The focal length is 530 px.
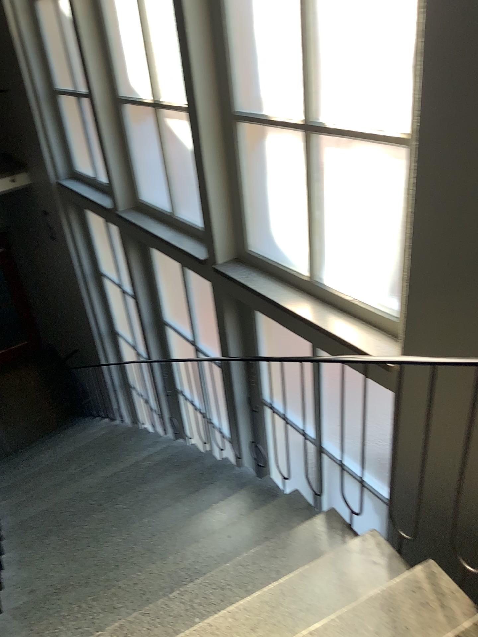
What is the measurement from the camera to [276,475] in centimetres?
318

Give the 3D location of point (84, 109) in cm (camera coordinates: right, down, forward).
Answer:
(-130, -173, 442)

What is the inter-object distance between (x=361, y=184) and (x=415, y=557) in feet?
5.62

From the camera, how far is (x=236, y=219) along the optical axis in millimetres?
3352

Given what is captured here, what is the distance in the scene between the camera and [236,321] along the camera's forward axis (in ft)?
12.3

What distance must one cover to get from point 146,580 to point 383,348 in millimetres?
1562

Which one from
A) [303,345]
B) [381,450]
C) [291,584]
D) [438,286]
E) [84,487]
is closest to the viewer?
[438,286]

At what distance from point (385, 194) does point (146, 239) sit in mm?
2632

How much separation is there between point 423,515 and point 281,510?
754mm

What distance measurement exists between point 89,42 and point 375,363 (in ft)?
11.1

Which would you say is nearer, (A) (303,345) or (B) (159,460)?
(A) (303,345)

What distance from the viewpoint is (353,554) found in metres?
2.12

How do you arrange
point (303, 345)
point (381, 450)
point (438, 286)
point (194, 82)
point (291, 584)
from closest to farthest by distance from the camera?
point (438, 286) → point (291, 584) → point (194, 82) → point (381, 450) → point (303, 345)

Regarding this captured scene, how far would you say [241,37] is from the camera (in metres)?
2.79

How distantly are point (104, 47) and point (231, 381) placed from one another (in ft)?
9.03

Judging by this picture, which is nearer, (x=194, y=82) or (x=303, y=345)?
(x=194, y=82)

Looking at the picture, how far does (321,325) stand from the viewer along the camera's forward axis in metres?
2.71

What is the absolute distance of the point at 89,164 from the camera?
469cm

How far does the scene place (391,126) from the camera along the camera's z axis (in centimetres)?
214

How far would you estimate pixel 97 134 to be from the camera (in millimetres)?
4449

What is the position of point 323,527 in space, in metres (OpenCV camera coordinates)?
(0.39, 0.99, 2.48)

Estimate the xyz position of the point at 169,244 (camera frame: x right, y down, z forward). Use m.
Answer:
(-0.53, -0.55, 4.01)

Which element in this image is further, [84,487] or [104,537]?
[84,487]
